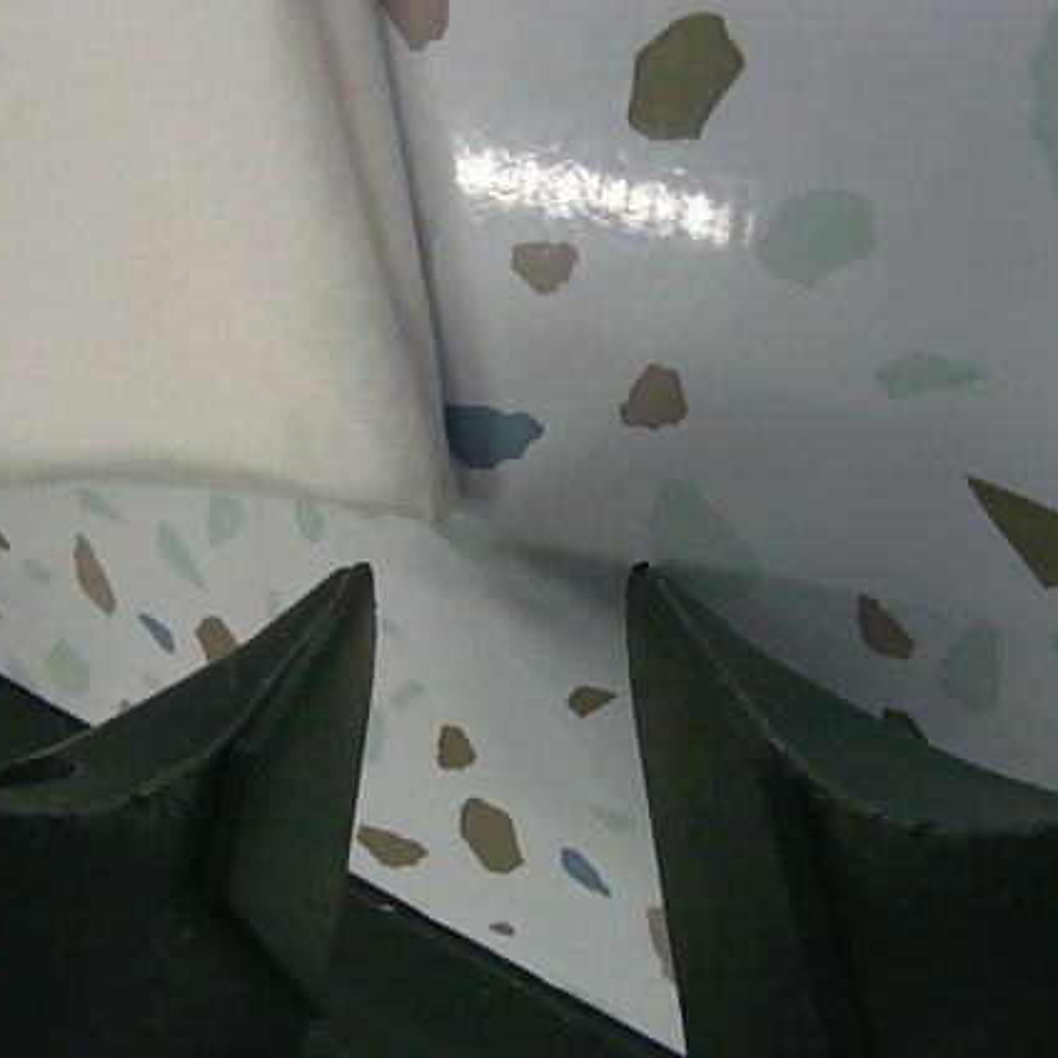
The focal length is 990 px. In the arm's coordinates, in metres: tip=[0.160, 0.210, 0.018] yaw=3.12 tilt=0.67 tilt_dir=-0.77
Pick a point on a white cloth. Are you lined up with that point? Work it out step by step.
White cloth: pixel (48, 183)
Spot straight below the gripper: (539, 557)
Error right in the picture ≈ -0.086 m
Error up in the picture ≈ 0.054 m
Picture right, in the arm's axes = (cos(yaw), sin(yaw)) = (cos(3.12), sin(3.12)) = (-1.000, 0.022)
Picture up, in the arm's axes = (-sin(yaw), cos(yaw)) = (-0.022, -1.000)
Move = error right × picture right + error up × picture up = -0.086 × (-1.000, 0.022) + 0.054 × (-0.022, -1.000) = (0.085, -0.056) m
New position = tip + move = (0.160, 0.210) + (0.085, -0.056) = (0.245, 0.154) m
Distance to move = √(0.085² + (-0.056)²) = 0.102 m
Lined up (within 0.02 m)? 0.102 ≥ 0.02, so no
